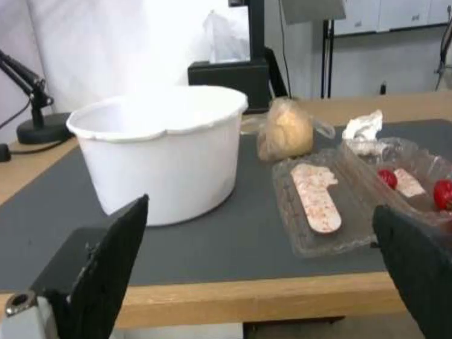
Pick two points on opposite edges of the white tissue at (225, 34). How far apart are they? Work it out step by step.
True span ≈ 10.5 cm
Edges: (207, 36), (248, 33)
Apparent span = sqrt((248 - 207)^2 + (36 - 33)^2) = 41 px
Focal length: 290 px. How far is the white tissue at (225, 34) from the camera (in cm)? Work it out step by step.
Depth = focal length * true span / apparent span = 290 * 10.5 / 41 = 74.3 cm
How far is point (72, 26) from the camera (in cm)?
80.8
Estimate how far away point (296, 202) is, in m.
0.377
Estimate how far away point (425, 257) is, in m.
0.094
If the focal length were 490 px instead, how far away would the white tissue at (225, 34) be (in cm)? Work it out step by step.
Depth = focal length * true span / apparent span = 490 * 10.5 / 41 = 125.5 cm
